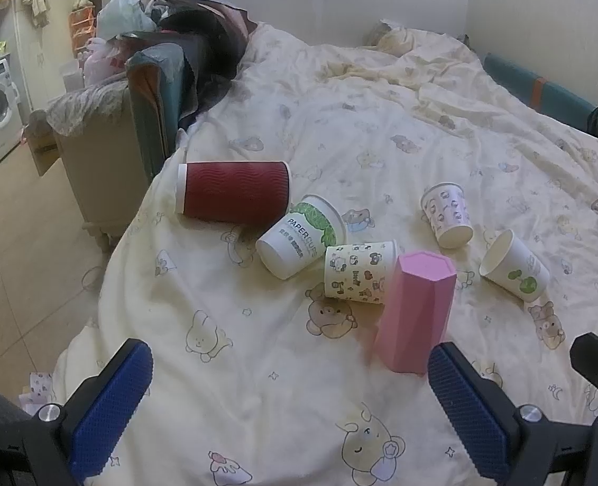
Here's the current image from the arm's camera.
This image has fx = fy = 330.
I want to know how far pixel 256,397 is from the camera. about 233 millimeters
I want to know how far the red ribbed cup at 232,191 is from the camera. about 356 millimeters
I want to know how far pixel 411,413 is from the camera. about 235 millimeters
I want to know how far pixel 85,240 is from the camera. about 1092 millimeters
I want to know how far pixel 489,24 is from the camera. about 1262 millimeters
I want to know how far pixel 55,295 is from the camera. about 898 millimeters
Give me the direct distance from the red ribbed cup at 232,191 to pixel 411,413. about 288 millimeters
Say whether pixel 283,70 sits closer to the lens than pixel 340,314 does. no
